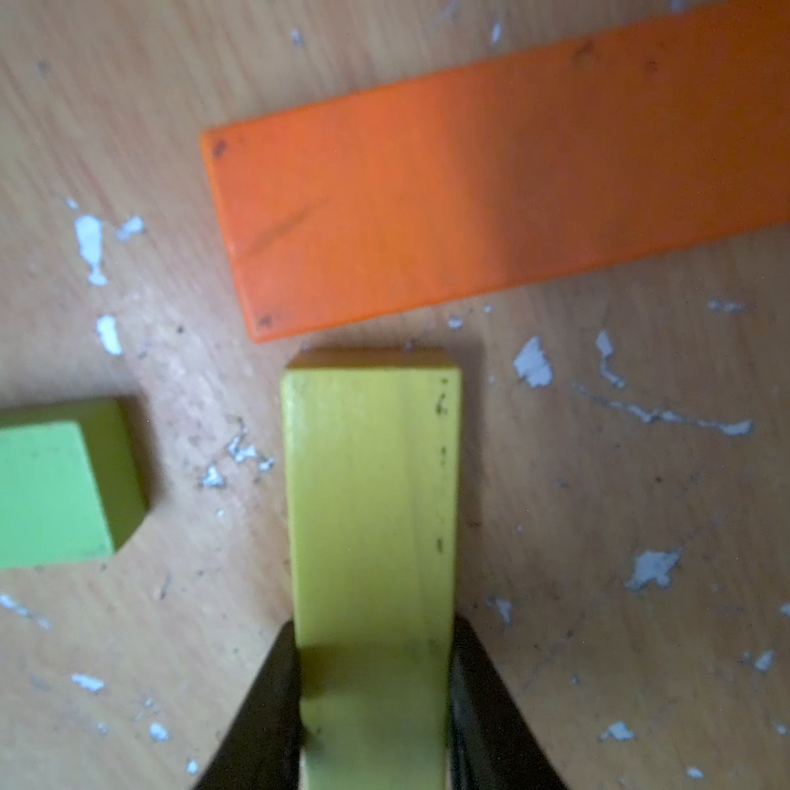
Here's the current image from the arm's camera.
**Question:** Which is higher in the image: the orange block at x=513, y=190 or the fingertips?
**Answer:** the orange block at x=513, y=190

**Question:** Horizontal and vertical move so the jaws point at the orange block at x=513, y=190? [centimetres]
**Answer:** 2.2 cm to the right, 8.3 cm up

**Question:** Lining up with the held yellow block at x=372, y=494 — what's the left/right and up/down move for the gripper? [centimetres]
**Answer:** 0.1 cm to the right, 4.1 cm up

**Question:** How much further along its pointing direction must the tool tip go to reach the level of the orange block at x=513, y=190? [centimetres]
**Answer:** 0.9 cm

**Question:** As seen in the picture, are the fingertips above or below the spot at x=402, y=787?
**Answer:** above

